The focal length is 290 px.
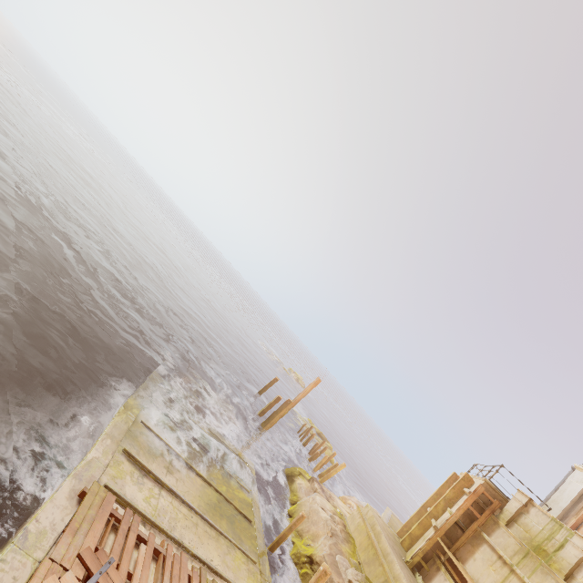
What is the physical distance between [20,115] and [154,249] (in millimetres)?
21590

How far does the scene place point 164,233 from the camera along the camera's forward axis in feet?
221

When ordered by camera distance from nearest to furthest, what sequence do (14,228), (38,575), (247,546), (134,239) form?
(38,575) < (247,546) < (14,228) < (134,239)

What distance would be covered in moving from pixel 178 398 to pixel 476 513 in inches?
557

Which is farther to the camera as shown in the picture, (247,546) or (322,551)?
(322,551)

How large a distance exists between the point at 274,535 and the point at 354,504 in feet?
27.0

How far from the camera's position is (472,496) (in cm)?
1281

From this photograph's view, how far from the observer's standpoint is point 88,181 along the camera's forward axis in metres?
40.0

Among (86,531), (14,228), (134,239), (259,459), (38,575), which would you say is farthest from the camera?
(134,239)

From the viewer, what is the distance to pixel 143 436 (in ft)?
31.7

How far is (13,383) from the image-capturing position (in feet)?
27.4

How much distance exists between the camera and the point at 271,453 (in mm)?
20734

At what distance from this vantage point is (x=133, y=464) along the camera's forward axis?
8.42 metres

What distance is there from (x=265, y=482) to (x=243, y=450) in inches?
82.8

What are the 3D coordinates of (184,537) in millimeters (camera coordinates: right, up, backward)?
(-2874, -6617, -7828)

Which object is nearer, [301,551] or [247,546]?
[247,546]

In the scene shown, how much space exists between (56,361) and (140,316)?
9524 mm

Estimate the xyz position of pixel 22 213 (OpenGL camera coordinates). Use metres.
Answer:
(-15.51, 4.49, -16.80)

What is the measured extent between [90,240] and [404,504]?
7067 centimetres

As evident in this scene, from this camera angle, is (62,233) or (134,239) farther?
(134,239)

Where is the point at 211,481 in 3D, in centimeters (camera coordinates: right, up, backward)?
(-300, -714, -1096)

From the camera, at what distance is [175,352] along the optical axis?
20.0m

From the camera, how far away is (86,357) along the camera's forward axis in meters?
11.9
